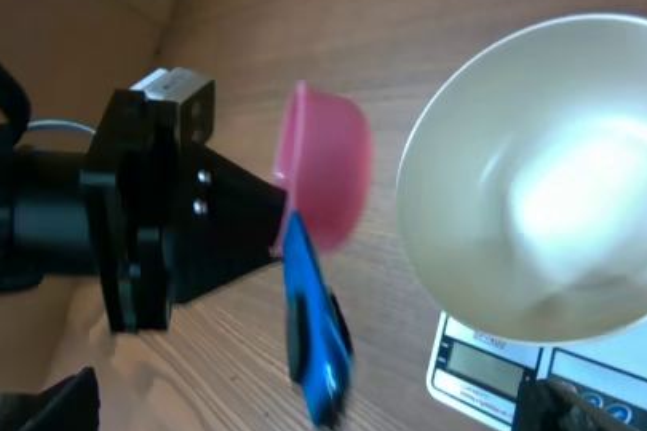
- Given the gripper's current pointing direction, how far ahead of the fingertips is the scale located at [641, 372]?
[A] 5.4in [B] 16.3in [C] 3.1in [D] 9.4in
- A
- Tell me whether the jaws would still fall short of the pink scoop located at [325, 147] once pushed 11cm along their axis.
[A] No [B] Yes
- B
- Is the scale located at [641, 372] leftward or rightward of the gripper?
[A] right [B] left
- A
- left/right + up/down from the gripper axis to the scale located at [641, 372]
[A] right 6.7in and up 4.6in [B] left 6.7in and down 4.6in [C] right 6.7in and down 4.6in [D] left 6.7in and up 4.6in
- C
